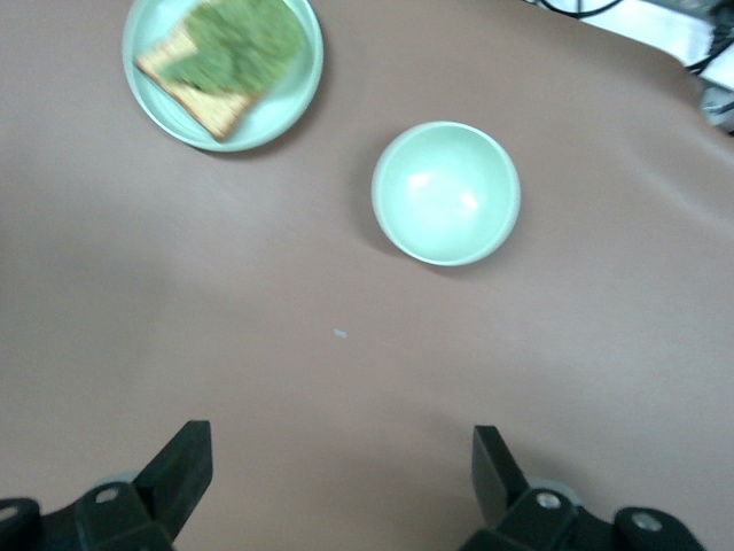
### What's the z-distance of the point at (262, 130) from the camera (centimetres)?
46.4 cm

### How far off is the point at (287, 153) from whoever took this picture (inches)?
18.6 in

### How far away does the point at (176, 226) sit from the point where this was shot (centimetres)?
47.3 cm

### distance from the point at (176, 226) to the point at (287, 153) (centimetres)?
14.2 cm

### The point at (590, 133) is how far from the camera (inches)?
18.6 in

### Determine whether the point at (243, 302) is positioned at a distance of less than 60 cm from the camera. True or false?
true

